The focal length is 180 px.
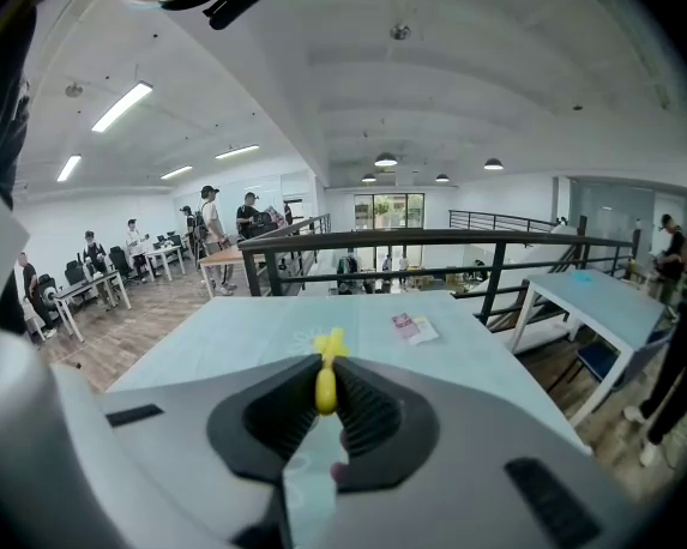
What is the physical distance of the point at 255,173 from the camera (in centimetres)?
435.7

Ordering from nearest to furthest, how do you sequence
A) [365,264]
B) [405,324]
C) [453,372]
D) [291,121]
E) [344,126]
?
1. [453,372]
2. [405,324]
3. [291,121]
4. [344,126]
5. [365,264]

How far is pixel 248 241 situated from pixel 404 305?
2.764 ft

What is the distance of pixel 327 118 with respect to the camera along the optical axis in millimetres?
3454

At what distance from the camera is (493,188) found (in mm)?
4516

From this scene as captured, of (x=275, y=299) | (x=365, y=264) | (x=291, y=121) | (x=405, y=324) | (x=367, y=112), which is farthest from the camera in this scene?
(x=365, y=264)

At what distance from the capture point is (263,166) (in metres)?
4.275

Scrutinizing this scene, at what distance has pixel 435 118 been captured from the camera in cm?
333.5

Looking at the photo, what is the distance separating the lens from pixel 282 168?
14.396 ft

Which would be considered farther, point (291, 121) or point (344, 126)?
point (344, 126)

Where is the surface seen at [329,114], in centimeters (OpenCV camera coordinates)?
(-27.7, -368.1, 331.3)

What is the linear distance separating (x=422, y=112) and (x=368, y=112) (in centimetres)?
126.8

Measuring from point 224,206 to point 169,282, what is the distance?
2.517 meters

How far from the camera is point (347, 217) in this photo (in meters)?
6.344

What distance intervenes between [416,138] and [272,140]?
13.562 ft

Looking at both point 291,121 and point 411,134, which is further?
point 411,134

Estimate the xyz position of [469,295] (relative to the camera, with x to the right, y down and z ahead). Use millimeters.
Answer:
(849, 145, 1096)

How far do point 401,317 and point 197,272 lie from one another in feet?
16.005

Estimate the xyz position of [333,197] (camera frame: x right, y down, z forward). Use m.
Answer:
(-0.322, -2.735, 6.065)

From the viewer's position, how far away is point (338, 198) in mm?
6092

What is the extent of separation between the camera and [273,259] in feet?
3.193

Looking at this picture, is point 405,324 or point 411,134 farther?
point 411,134

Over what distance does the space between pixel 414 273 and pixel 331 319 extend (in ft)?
1.920
